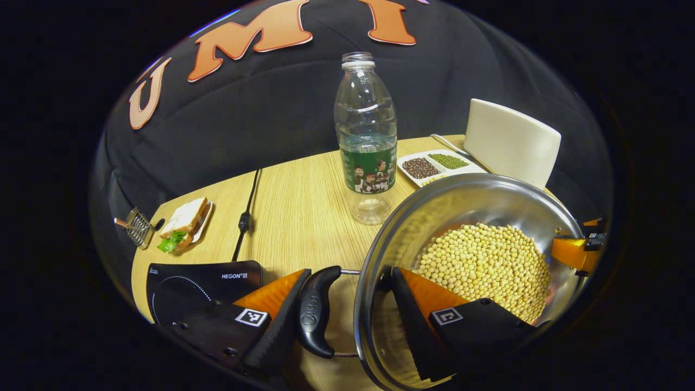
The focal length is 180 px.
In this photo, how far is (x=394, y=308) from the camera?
10.9 centimetres

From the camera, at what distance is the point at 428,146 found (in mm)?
365

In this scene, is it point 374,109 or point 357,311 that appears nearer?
point 357,311

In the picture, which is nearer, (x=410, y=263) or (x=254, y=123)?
(x=410, y=263)

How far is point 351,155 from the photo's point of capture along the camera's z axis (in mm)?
155

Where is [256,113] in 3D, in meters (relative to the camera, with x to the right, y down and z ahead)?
(-0.208, -0.214, 0.308)

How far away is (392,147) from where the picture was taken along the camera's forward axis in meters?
0.153

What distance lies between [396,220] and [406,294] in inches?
2.52

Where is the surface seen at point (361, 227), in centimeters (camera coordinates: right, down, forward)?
(1.9, 4.5, 22.0)

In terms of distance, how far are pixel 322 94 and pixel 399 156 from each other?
0.224 metres

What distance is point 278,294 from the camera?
94 millimetres

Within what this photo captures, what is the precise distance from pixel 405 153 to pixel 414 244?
256 millimetres

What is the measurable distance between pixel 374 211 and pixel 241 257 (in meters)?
0.195

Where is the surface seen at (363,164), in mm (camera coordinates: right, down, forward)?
(15, -34, 156)

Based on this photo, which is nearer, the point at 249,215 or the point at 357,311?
the point at 357,311

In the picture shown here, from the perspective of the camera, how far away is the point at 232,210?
27.5 centimetres

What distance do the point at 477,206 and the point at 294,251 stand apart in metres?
0.237

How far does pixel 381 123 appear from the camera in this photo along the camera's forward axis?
13.2 cm

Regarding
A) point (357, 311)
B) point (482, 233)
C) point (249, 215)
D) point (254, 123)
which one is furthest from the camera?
point (254, 123)

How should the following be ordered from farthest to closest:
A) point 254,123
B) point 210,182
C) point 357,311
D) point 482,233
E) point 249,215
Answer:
point 210,182 → point 254,123 → point 249,215 → point 482,233 → point 357,311

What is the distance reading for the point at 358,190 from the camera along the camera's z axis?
0.593 feet

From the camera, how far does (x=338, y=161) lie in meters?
0.361

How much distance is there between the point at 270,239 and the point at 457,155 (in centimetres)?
38.0
